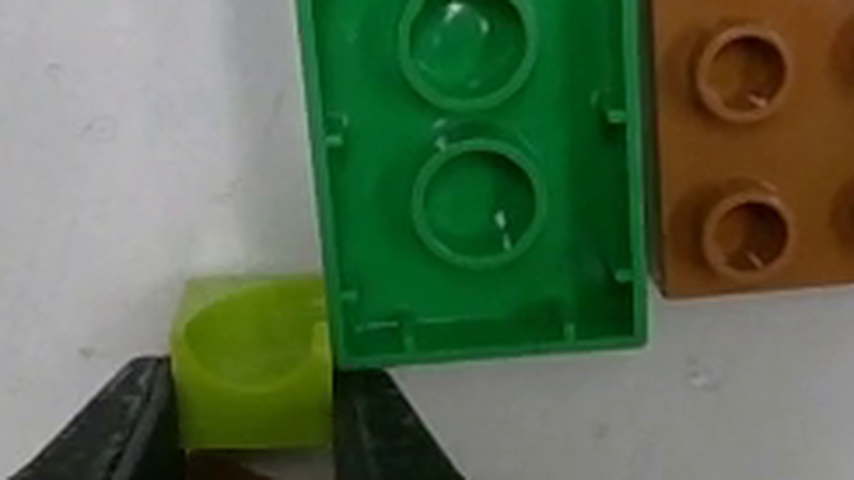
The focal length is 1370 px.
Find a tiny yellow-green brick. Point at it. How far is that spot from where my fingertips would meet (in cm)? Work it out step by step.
Where the fingertips would meet: pixel (253, 393), depth: about 14.9 cm
Tiny yellow-green brick: pixel (253, 366), depth: about 14.0 cm
Ahead = object depth - fingertip depth = 14.0 - 14.9 = -0.9 cm
Right of the fingertips: about 0.0 cm
Down from the fingertips: about -0.4 cm
Straight-line distance = sqrt(ahead^2 + right^2 + down^2) = sqrt((-0.9)^2 + 0.0^2 + (-0.4)^2) = 1.0 cm
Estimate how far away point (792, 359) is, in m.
0.149
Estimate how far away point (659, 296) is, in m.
0.148
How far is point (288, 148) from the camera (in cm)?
14.5
